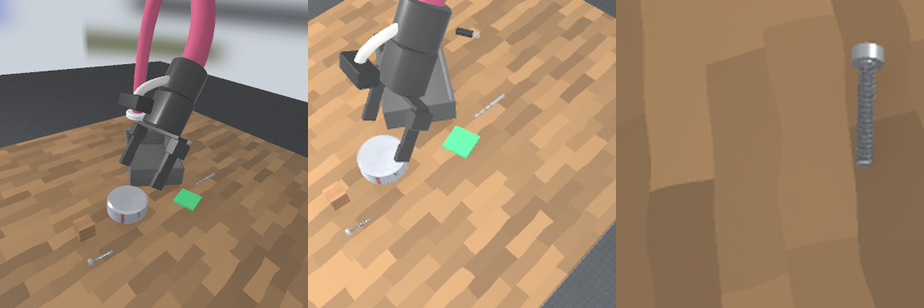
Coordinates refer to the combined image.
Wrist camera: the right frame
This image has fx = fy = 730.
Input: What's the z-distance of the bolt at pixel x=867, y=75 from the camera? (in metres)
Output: The camera is 0.249 m from the bolt at pixel x=867, y=75.
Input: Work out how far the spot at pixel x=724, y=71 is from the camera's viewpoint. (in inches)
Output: Maybe 11.2 in.
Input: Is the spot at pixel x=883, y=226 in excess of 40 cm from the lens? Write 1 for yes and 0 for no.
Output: 0
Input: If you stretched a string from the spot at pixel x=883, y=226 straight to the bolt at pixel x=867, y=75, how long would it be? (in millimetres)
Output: I'd say 52 mm.
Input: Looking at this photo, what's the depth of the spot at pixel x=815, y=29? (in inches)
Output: Somewhere near 10.8 in.
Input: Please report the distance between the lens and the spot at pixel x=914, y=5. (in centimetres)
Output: 26.0 cm or so.
